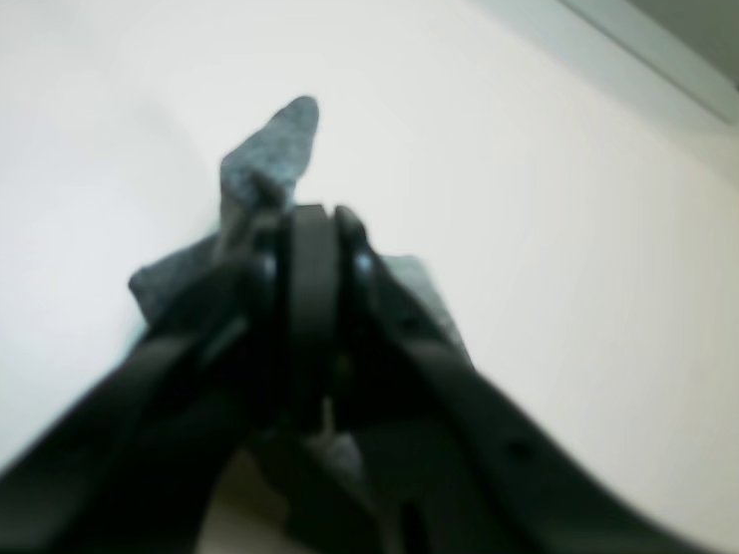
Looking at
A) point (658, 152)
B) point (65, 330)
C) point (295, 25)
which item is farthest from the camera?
point (658, 152)

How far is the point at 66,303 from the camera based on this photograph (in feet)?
0.52

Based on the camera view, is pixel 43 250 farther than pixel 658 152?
No

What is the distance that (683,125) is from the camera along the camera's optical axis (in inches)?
17.29

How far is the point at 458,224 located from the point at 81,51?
0.18m

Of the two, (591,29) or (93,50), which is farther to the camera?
(591,29)

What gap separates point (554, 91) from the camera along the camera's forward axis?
0.36m

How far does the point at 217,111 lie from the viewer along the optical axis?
0.707 feet

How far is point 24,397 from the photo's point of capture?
142mm

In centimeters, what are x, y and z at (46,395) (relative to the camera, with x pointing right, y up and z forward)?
(-9.3, -3.4, 14.5)

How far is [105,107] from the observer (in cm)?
18.9

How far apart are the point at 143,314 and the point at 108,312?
0.036 feet

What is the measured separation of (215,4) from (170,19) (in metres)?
0.03

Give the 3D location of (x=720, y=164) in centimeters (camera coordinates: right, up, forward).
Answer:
(26.1, 8.5, 44.5)

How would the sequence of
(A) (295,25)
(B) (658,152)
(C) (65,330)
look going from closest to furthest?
1. (C) (65,330)
2. (A) (295,25)
3. (B) (658,152)

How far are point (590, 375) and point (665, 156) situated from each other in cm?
20.8

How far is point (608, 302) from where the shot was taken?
1.001 ft

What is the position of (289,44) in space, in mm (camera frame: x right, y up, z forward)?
(-38, 109, 251)

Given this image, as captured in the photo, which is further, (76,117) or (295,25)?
(295,25)

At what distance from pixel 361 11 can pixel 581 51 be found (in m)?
0.19

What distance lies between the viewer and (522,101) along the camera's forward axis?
33.5 centimetres

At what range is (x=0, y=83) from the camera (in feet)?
0.56

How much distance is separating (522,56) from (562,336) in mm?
185
